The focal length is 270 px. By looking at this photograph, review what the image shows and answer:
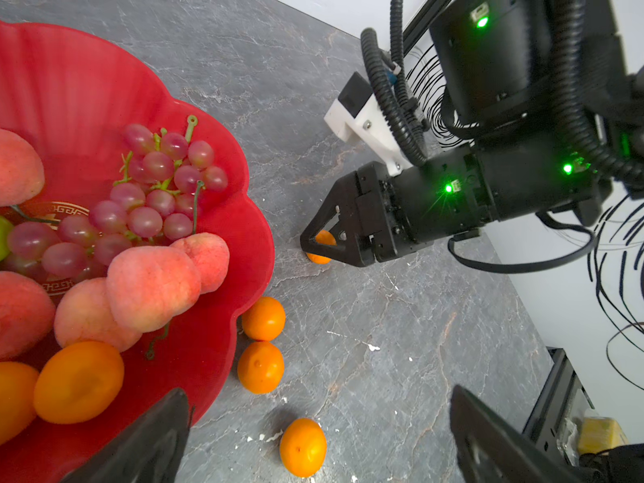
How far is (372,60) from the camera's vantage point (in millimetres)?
163

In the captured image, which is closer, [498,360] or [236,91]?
[236,91]

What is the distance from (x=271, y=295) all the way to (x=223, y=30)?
1.063ft

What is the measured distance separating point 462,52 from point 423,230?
0.100 m

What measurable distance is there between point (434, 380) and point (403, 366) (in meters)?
0.049

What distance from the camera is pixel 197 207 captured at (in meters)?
0.194

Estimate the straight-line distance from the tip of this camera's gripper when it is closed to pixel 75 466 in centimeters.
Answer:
10.5

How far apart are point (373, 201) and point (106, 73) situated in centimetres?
20.8

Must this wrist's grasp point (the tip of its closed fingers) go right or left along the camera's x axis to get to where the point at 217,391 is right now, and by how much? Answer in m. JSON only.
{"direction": "left", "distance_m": 0.055}

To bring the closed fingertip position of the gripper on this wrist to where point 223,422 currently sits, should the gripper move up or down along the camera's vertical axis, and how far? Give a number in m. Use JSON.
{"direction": "down", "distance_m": 0.064}

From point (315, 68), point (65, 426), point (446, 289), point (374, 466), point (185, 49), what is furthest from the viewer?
point (315, 68)

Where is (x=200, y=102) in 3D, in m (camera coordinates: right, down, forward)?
(-0.126, -0.134, 0.281)

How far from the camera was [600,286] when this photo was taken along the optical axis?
48.3 cm

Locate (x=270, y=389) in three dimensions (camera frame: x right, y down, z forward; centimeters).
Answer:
(-3.6, 9.7, 18.8)

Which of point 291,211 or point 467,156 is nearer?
point 467,156

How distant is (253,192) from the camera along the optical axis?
273 mm

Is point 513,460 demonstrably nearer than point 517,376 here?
Yes

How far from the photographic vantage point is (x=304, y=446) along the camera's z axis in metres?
0.179

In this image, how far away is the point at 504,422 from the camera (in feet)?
0.242

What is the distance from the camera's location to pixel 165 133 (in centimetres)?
19.2

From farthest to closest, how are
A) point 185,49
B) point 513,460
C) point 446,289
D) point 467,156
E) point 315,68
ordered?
point 315,68
point 446,289
point 185,49
point 467,156
point 513,460

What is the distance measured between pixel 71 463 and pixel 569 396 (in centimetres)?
67.4

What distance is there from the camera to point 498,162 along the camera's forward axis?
0.162 m

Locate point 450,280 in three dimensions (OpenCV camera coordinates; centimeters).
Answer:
(19.5, 5.6, 41.2)

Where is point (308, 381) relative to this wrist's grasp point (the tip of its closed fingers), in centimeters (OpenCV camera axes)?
(-1.1, 5.9, 13.5)

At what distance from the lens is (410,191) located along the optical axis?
192 millimetres

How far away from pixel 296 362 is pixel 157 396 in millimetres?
110
